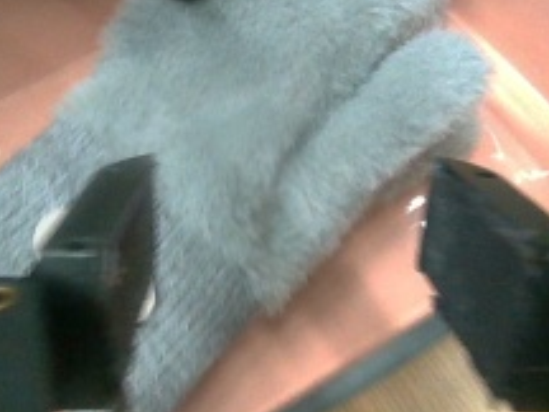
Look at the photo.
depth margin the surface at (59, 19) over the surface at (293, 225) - 5.6cm.
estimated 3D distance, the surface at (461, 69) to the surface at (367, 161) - 4.4cm.
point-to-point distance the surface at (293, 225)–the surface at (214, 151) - 3.2cm.
